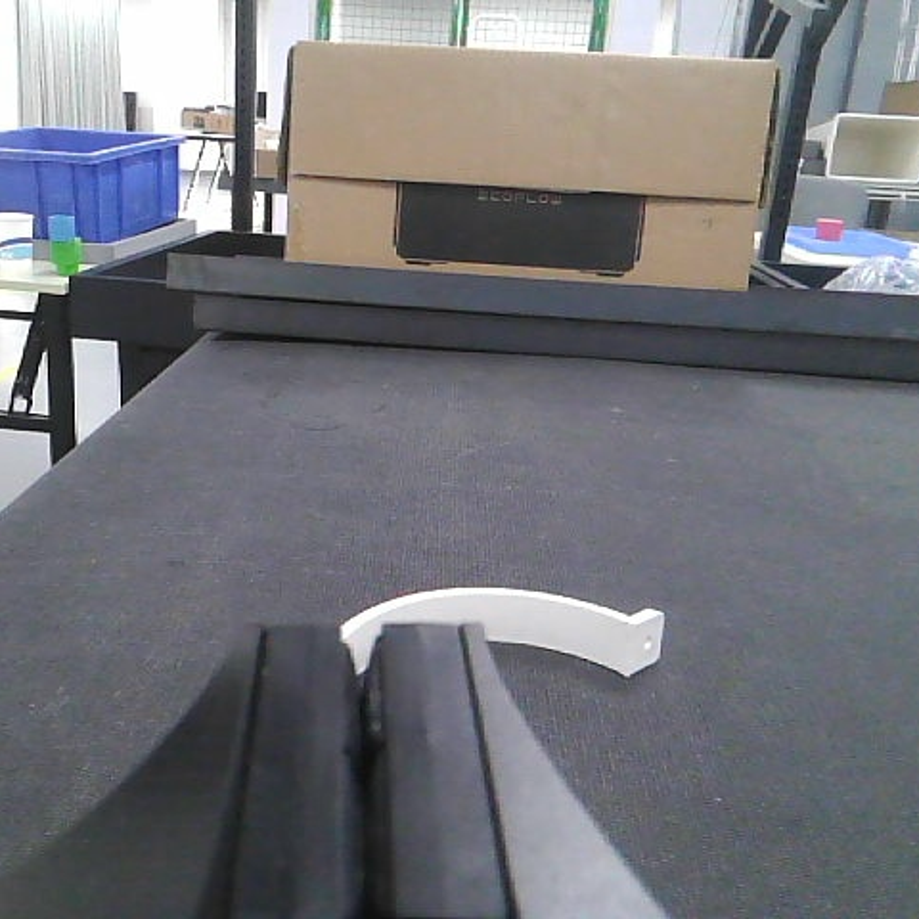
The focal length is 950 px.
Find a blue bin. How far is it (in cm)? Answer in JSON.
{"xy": [104, 177], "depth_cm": 158.7}
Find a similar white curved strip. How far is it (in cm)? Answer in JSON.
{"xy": [623, 642], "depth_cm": 41.8}
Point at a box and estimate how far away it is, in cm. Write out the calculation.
Position in the image: (577, 167)
Edge pixels: (282, 152), (762, 175)
Apparent size = sqrt((762 - 282)**2 + (175 - 152)**2) = 481 px
Actual size ~ 47.3 cm
Depth = focal length * actual size / apparent size = 950 * 47.3 / 481 = 93.4 cm
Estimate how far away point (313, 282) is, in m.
0.974
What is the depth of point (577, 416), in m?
0.774
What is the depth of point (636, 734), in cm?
37.8
